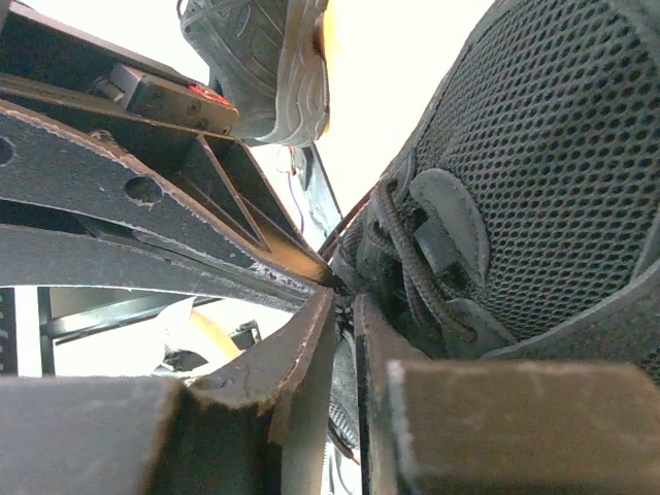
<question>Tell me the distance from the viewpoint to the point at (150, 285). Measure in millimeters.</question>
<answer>138 millimeters</answer>
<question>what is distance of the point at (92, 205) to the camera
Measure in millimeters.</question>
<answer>116 millimeters</answer>
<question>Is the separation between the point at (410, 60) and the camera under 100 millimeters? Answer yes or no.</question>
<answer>No</answer>
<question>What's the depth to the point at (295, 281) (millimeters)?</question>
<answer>145 millimeters</answer>
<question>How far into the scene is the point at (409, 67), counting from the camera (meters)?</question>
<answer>0.240 meters</answer>
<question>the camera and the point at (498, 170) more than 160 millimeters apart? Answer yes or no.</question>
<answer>No</answer>
